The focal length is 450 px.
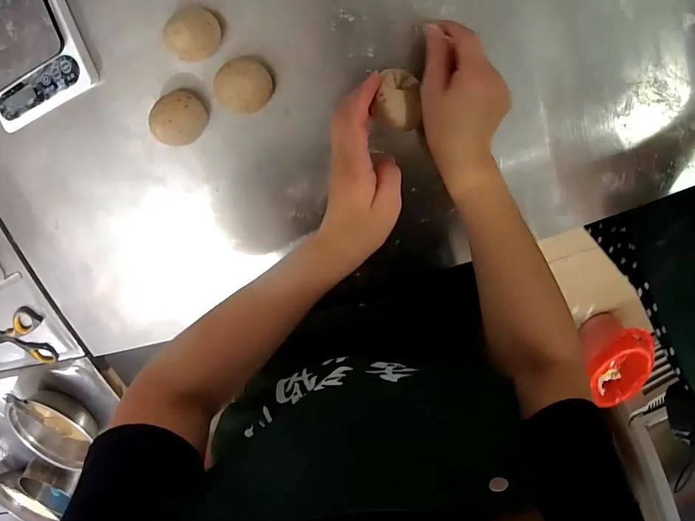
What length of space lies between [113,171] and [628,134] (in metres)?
0.574

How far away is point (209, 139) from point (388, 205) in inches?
7.74

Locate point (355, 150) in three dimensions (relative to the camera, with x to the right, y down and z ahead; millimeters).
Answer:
(8, -84, 343)

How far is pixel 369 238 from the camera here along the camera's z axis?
36.5cm

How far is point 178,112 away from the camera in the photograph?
373mm

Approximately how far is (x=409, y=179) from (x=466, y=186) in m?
0.102

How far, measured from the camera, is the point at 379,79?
1.185ft

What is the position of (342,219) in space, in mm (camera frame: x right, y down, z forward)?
(-3, -32, 358)

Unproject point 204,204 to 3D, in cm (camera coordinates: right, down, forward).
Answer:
(-15.2, -6.0, 46.7)

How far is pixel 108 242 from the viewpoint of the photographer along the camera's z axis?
48.6 cm

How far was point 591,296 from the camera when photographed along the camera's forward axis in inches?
56.22

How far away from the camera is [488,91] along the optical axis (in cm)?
33.5

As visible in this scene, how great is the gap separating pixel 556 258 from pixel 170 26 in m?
1.375

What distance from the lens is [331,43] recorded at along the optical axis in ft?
1.270

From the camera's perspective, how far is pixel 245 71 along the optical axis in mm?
357

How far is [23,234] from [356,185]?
43.9cm

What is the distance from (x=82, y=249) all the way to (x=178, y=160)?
0.183 meters

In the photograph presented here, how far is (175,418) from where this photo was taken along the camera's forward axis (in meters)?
0.322
